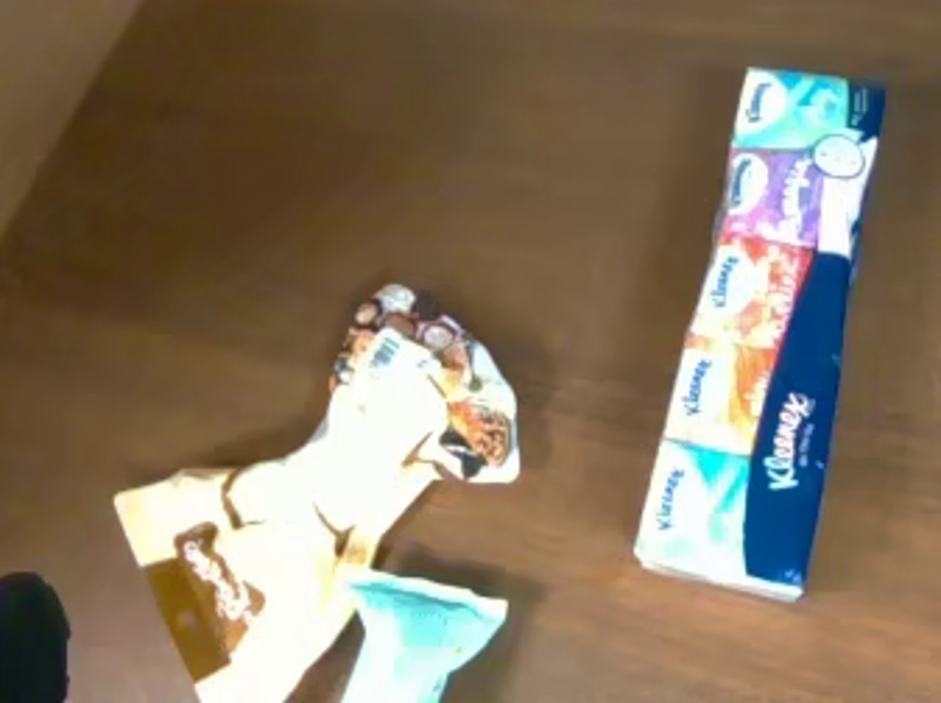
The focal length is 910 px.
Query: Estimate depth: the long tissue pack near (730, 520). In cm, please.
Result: 39.3
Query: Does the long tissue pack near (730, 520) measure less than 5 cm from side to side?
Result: no
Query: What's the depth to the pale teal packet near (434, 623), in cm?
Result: 42.9
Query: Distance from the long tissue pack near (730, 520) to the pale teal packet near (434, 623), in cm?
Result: 15.0
